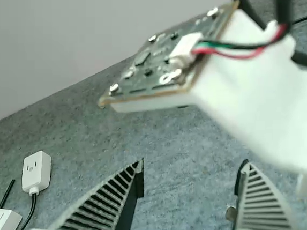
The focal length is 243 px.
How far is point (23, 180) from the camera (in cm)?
29.6
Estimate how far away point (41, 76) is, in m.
0.445
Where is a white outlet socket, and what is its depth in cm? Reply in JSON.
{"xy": [36, 168], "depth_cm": 30.0}
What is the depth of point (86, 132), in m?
0.335
